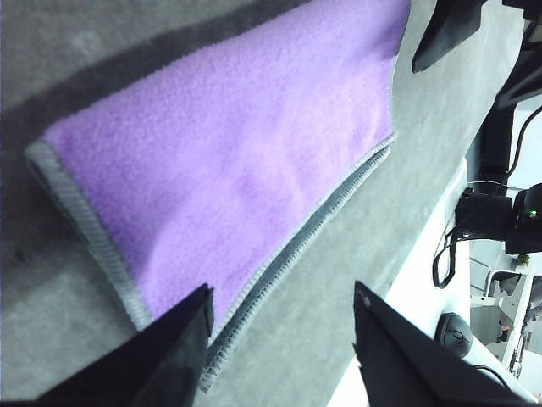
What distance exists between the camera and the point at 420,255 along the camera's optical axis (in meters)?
0.44

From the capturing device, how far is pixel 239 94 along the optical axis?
0.493ft

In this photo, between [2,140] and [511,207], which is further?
[511,207]

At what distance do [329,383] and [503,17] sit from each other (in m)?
0.57

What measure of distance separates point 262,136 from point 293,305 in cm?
12.2

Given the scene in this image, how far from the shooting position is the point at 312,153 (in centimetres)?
22.0

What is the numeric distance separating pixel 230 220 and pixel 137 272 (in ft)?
0.17

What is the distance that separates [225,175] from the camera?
162mm

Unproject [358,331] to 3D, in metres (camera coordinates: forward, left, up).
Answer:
(0.111, -0.022, -0.037)

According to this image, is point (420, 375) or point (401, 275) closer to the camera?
point (420, 375)

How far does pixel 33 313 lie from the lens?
12.6 centimetres

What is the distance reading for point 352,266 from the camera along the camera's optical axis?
1.012ft

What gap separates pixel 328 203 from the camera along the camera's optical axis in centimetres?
25.0

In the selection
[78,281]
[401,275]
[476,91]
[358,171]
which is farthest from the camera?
[476,91]

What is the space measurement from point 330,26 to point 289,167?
71mm

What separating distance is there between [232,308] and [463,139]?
435mm

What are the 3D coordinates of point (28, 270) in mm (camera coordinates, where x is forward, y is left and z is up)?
(123, 80, -22)

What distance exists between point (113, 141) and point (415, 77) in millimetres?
302

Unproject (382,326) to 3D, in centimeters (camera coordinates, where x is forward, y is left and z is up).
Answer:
(9.4, -2.5, -3.0)

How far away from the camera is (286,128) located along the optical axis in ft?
0.62

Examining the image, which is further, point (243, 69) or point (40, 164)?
point (243, 69)

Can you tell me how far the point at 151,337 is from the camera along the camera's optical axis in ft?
0.29

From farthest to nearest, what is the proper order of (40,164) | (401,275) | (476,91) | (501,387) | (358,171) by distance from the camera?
(476,91), (401,275), (358,171), (40,164), (501,387)
